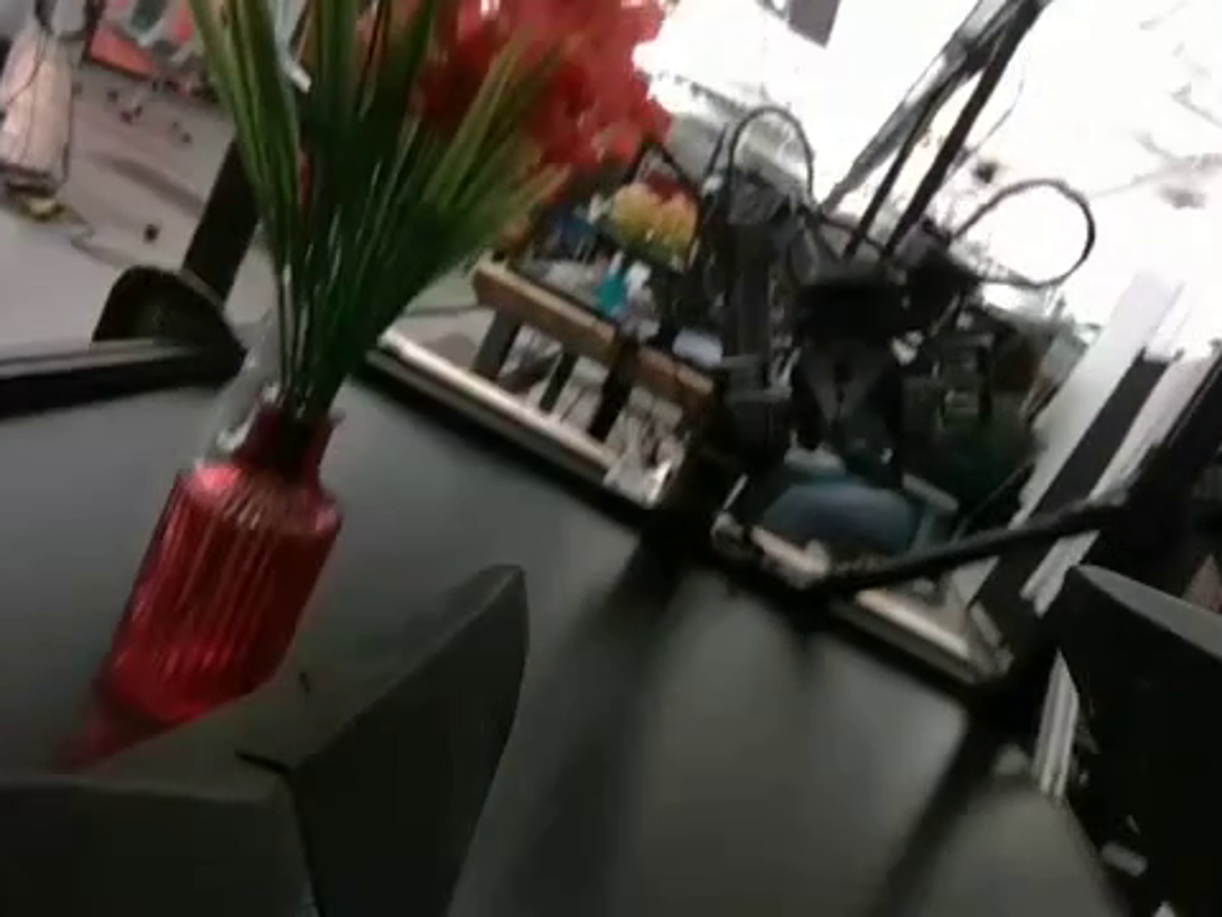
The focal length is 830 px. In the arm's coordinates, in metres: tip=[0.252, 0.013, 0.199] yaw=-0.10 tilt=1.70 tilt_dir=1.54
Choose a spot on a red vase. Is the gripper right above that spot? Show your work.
Red vase: pixel (250, 520)
Where the gripper would land: below the picture
Gap right in the picture ≈ -0.142 m
Gap up in the picture ≈ 0.177 m
Picture right, in the arm's axes = (cos(yaw), sin(yaw)) = (cos(-0.10), sin(-0.10)) = (0.995, -0.100)
Picture up, in the arm's axes = (-sin(yaw), cos(yaw)) = (0.100, 0.995)
Move = gap right × picture right + gap up × picture up = -0.142 × (0.995, -0.100) + 0.177 × (0.100, 0.995) = (-0.124, 0.190) m
Target = tip + move = (0.252, 0.013) + (-0.124, 0.190) = (0.128, 0.203) m
Length of the move = √((-0.124)² + 0.190²) = 0.227 m
Lined up (within 0.02 m)? 0.227 ≥ 0.02, so no
